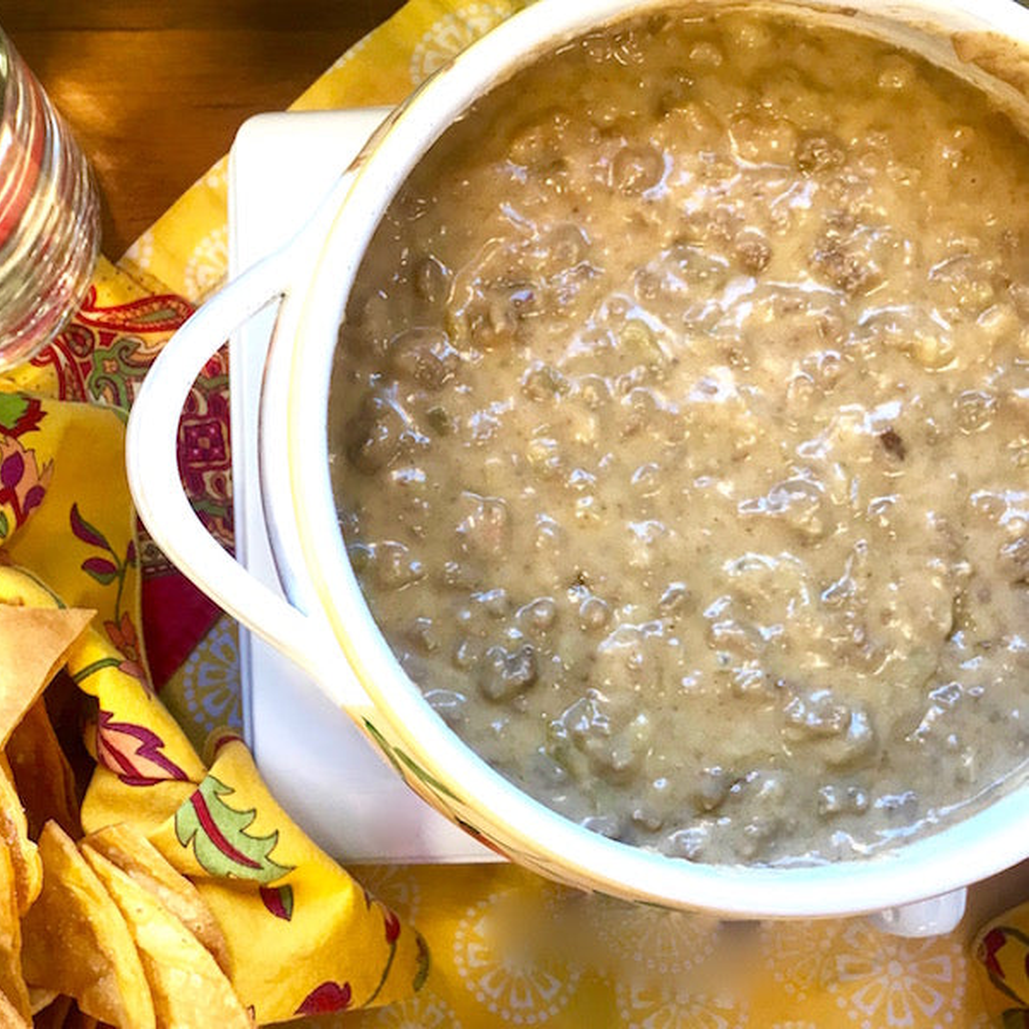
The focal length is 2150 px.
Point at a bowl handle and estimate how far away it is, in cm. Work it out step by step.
Position in the image: (172, 493)
Edges: (192, 314), (340, 705)
Size in pixels = √((340 - 192)² + (705 - 314)²) = 418 px
Actual size ≈ 8.8 cm
Distance = focal length · actual size / size in pixels = 2150 · 8.8 / 418 = 45.3 cm
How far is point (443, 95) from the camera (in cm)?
43.6
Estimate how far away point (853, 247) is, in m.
0.469
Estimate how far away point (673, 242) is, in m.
0.468
